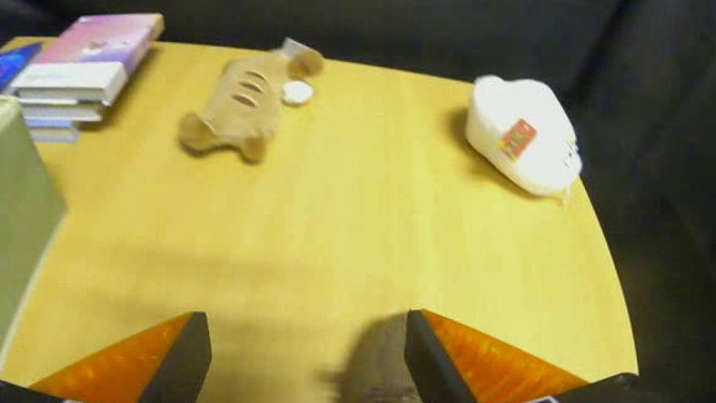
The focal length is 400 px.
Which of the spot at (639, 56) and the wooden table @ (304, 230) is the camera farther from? spot at (639, 56)
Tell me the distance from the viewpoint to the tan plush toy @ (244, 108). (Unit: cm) 46.2
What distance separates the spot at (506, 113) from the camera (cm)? 46.7
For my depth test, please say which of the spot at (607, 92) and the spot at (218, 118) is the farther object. spot at (607, 92)
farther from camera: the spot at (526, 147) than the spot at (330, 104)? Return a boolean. False
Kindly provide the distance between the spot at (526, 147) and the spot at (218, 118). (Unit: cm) 36.7
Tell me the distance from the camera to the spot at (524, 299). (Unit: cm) 39.7
